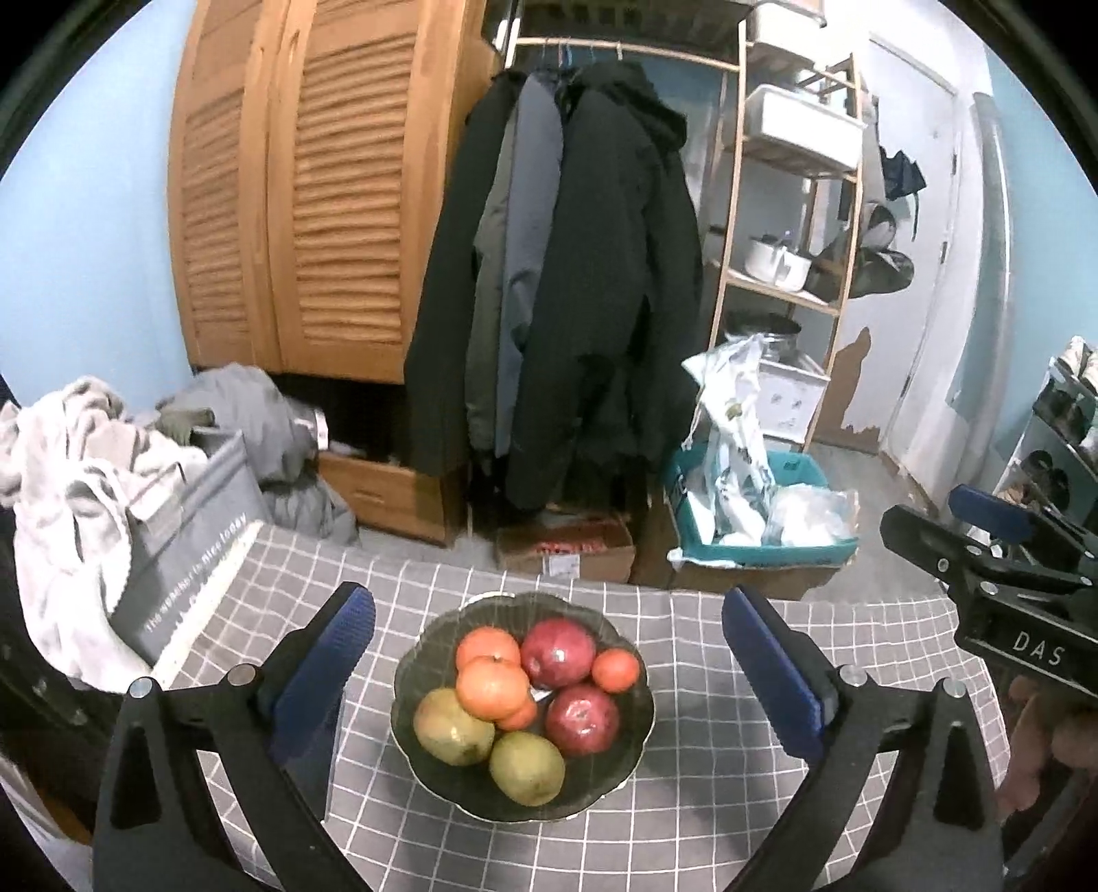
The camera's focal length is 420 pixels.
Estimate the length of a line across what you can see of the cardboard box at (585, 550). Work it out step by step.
True span ≈ 29.8 cm
Edge pixels: (495, 550), (635, 550)
Apparent span = 635 - 495 = 140 px
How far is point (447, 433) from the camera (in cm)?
69.0
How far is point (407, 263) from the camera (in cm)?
62.2
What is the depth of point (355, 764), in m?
0.297
